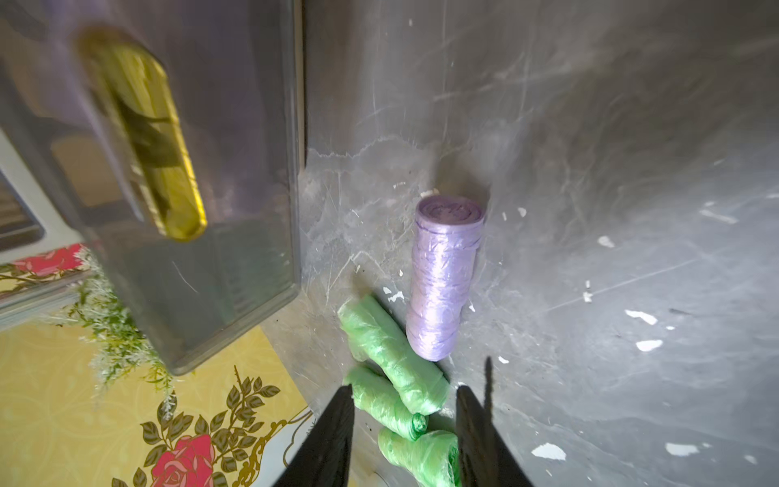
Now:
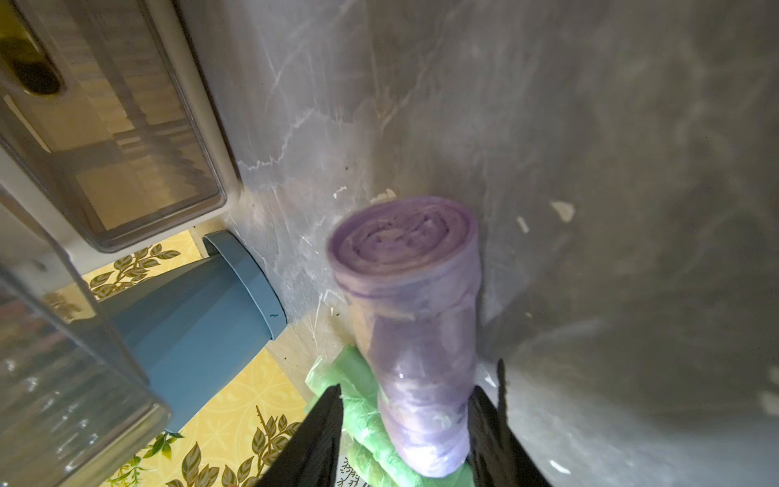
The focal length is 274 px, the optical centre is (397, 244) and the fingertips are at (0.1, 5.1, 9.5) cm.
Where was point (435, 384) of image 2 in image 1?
[452, 286]
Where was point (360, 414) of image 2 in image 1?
[376, 336]
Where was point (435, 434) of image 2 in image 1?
[442, 324]
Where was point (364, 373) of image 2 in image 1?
[380, 311]
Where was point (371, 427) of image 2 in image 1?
[383, 345]
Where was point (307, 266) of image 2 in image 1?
[347, 232]
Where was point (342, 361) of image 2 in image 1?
[365, 301]
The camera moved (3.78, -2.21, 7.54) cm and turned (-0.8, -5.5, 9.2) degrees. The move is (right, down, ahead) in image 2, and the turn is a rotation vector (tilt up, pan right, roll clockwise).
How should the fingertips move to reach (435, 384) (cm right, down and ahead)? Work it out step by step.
Match in image 1: (452, 286)
Lens distortion: small
With the camera's turn undone = (452, 286) rotated by (0.8, 5.5, -9.2) degrees = (486, 271)
Parallax in y = 271 - 384 = -113 px
Pixels from centre = 271 - 244 = 27 px
Depth = (focal length * move down - pixels from centre * move ahead) / parallax = (274 * (-2.21) - 27 * 7.54) / (-113) = (-605.54 - 203.58) / (-113) = -809.12 / (-113) = 7.2 cm
Right of the camera: about 1.0 cm
Down from the camera: about 3.4 cm
Offset = (right, down, depth) - fingertips = (1.0, 3.4, 7.2) - (0.1, 5.1, 9.5) = (0.9, -1.7, -2.3) cm
Between the fingers? no
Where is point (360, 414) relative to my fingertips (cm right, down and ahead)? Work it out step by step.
Match in image 1: (376, 336)
Lens distortion: small
With the camera's turn undone = (376, 336) rotated by (0.8, 5.5, -9.2) degrees = (417, 332)
Parallax in y = 332 - 414 = -82 px
Pixels from centre = 332 - 244 = 88 px
Depth = (focal length * move down - pixels from centre * move ahead) / parallax = (274 * (-2.21) - 88 * 7.54) / (-82) = (-605.54 - 663.52) / (-82) = -1269.06 / (-82) = 15.5 cm
Right of the camera: about -2.1 cm
Down from the camera: about 9.0 cm
Offset = (right, down, depth) - fingertips = (-2.1, 9.0, 15.5) - (0.1, 5.1, 9.5) = (-2.2, 3.9, 6.0) cm
Between the fingers? no
